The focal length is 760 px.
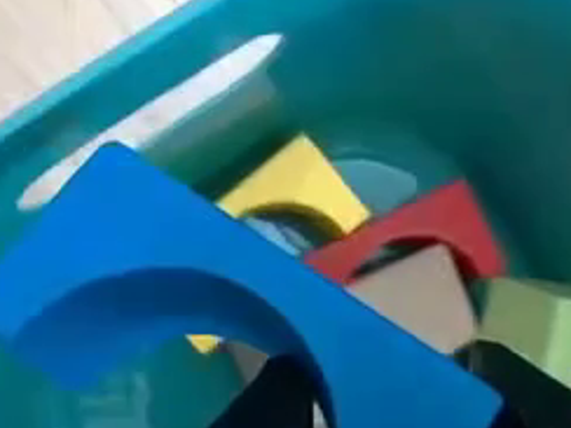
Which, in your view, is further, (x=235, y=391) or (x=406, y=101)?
(x=235, y=391)

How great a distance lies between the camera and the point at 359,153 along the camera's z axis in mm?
234

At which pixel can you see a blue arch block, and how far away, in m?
[356, 368], 0.084 m

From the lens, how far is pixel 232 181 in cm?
21.8

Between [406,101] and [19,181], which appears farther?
[406,101]

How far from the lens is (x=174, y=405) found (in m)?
0.226

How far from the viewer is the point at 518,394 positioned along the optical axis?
0.088 metres

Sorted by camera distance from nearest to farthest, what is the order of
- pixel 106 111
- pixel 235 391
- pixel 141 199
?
pixel 141 199 → pixel 106 111 → pixel 235 391

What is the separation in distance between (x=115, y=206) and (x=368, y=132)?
0.475 feet

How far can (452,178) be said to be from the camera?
0.232 m

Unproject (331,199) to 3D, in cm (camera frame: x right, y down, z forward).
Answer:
(1.3, -0.4, 21.1)

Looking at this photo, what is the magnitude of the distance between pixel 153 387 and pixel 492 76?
131 mm

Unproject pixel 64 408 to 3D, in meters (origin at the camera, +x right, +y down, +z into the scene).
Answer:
(-0.064, 0.057, 0.221)

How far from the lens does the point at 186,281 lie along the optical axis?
9.4cm

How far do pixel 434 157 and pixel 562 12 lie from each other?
0.275ft

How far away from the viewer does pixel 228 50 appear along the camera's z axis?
0.135 m

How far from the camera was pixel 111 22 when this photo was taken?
237mm

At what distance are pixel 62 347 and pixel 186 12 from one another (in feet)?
0.168
